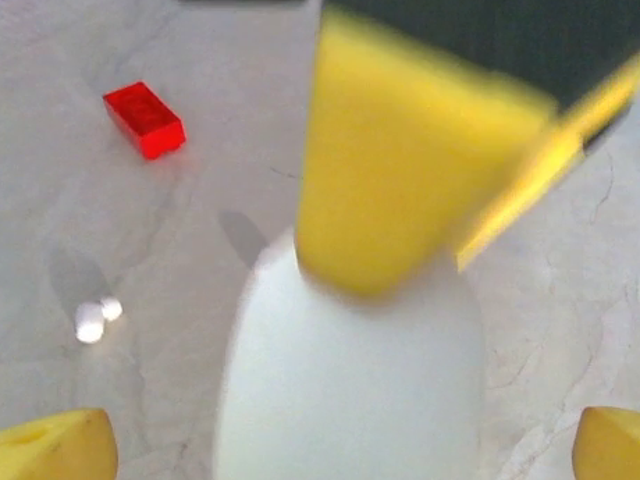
Camera distance of the red brick at pixel x=144, y=120?
a) 0.777 metres
b) 0.376 metres
c) 1.602 metres
d) 0.182 metres
b
Along the viewing direction, how far away is point x=294, y=185?
a) 0.364 metres
b) 0.211 metres
a
Can you tell how far point x=138, y=338 is from the camera?
a) 0.156 metres
b) 0.289 metres
b
